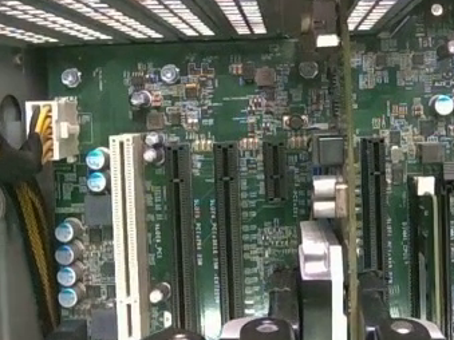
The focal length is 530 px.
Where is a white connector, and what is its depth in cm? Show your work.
Pixel: (63, 107)
Edge pixels: (50, 101), (56, 160)
Size in pixels = √((56 - 50)² + (160 - 101)²) = 59 px
True size ≈ 2.2 cm
Distance from the camera = focal length × true size / size in pixels = 530 × 2.2 / 59 = 19.8 cm
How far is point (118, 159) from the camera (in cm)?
20.9
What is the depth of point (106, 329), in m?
0.219
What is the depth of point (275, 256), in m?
0.224
